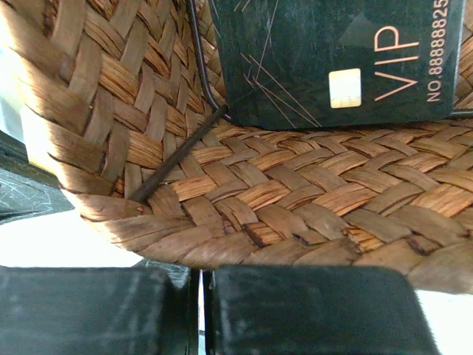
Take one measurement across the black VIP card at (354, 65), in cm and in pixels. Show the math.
Actual span: about 6.7 cm
Edges: (221, 65), (457, 65)
Apparent span = 457 - 221 = 236 px
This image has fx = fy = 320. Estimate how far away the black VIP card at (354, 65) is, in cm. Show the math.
Distance = focal length * actual span / apparent span = 320 * 6.7 / 236 = 9.1 cm
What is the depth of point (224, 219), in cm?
6.5
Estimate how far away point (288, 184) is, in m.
0.07
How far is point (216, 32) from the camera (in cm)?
10.8
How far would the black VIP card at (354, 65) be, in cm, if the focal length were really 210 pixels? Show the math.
Distance = focal length * actual span / apparent span = 210 * 6.7 / 236 = 6.0 cm
